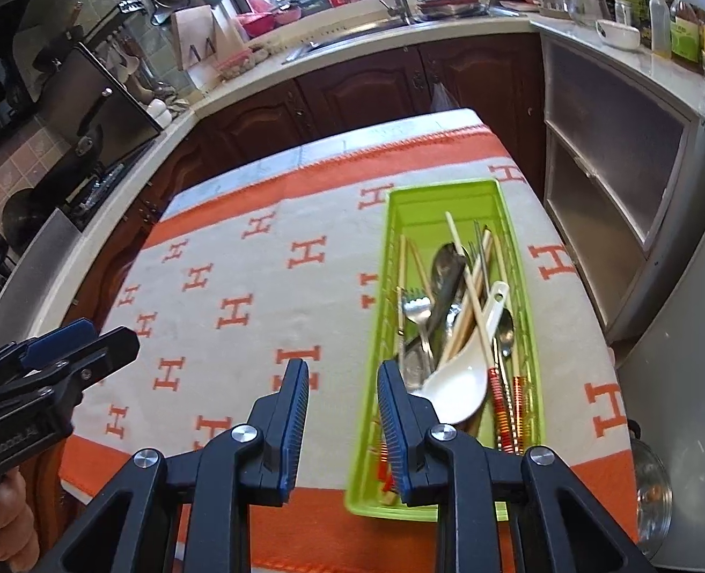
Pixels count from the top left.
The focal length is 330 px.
Say the depth of point (123,476). [millimetres]
=> roughly 52mm
How much farther off is point (74,245) than point (296,336)? [millimetres]
=> roughly 190mm
Kindly provide the distance between point (74,245) and point (434,367). [millimetres]
=> roughly 718mm
Work out how far point (123,476) is from point (372,205). [millimetres]
=> roughly 392mm
In this picture, how far from the camera is point (372,205)? [millimetres]
=> roughly 408mm
From the camera, how far is point (74,248)? [millimetres]
=> roughly 504mm
camera to point (434,367) distance pls
[millimetres]
=> roughly 240mm
Checking: how far is point (139,446) from my camera right now? [millimetres]
=> roughly 284mm
